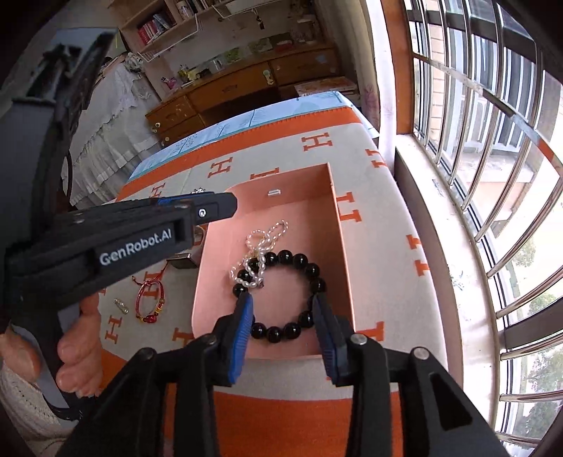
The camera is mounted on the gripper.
Input: Is the surface at 238,381 farther from the camera than the surface at 416,376? (Y/N)
Output: Y.
Input: Find the depth of the surface at 296,87. In centimetres, please.
Output: Roughly 77.3 centimetres.
Input: Which has the larger distance to the camera, the surface at 236,374 or the surface at 435,89?
Output: The surface at 435,89.
Input: Which is at a greater distance from the camera, the surface at 450,189 or the surface at 110,183?
Output: The surface at 110,183.
Input: Give me the direct distance from the surface at 236,374 to the surface at 110,183. In centimetres, please.
Output: Roughly 190.6 centimetres.
